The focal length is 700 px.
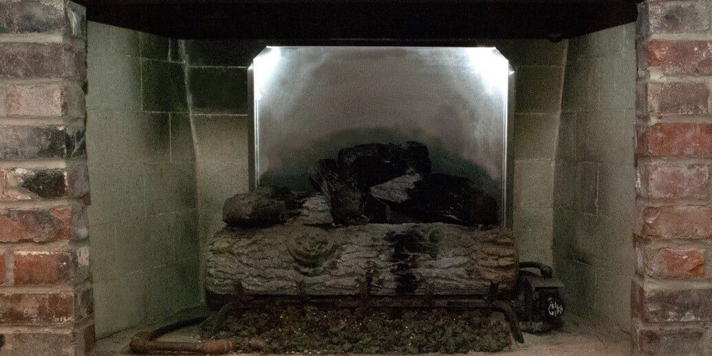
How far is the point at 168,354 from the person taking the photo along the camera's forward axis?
2.59m

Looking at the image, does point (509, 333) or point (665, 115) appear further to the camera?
point (509, 333)

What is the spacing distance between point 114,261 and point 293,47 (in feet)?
4.09

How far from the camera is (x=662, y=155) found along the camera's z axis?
2.31 m

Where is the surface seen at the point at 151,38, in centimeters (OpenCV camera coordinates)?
(-92, -63, 320)

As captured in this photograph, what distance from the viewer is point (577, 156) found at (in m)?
3.17

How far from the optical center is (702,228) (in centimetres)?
232

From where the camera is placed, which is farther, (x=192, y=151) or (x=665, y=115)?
(x=192, y=151)

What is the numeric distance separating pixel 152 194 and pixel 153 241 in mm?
212

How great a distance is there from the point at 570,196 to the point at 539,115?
0.43 metres

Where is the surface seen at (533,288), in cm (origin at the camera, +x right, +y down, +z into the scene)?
(74, 46, 293)

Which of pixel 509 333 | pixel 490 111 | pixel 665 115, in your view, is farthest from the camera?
pixel 490 111

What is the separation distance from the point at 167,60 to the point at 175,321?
3.96 ft

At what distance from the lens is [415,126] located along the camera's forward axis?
328 centimetres

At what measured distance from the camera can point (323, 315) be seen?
290cm

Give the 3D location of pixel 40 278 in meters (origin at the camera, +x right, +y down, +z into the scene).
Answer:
(-1.07, 0.34, 2.41)

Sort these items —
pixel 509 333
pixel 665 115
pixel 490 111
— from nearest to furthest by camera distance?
1. pixel 665 115
2. pixel 509 333
3. pixel 490 111

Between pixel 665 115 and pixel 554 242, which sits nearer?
pixel 665 115

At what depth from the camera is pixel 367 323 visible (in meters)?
2.81

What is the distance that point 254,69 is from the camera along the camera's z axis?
3339 mm

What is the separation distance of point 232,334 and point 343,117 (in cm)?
112

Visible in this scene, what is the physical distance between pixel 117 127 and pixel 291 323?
1.07 metres

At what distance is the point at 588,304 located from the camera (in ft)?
10.2
